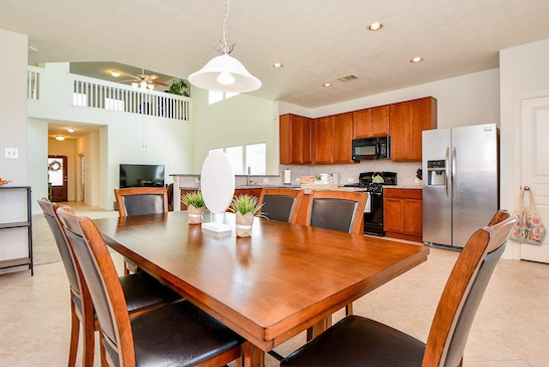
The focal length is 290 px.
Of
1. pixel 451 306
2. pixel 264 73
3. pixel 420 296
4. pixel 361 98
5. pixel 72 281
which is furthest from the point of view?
pixel 361 98

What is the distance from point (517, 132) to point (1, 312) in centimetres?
537

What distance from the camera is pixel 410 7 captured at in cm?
259

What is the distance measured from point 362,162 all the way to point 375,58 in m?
2.26

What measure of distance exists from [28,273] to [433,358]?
3739 mm

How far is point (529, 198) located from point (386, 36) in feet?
8.17

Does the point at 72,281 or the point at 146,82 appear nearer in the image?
the point at 72,281

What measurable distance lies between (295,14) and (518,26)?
2319 mm

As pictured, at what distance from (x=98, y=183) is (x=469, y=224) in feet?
29.5

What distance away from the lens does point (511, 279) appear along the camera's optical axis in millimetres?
2963

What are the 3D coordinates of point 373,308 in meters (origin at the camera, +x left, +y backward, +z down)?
(-0.78, -2.35, 0.98)

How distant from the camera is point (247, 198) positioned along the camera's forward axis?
1540 millimetres

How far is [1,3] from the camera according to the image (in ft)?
7.98

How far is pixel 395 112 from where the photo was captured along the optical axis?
4844mm

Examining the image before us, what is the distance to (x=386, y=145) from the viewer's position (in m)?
4.96

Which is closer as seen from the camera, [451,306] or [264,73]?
[451,306]

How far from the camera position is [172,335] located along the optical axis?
1067 millimetres

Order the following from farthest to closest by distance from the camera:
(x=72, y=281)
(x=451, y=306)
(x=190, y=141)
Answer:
(x=190, y=141) > (x=72, y=281) > (x=451, y=306)

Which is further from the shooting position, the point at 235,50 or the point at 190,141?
the point at 190,141

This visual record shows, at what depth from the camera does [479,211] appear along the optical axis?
12.4 ft

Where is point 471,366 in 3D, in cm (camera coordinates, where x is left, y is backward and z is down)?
(-108, -165, 100)

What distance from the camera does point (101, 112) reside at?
7317 millimetres

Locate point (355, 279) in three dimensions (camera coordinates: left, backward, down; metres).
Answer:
(-0.26, -0.95, 0.30)
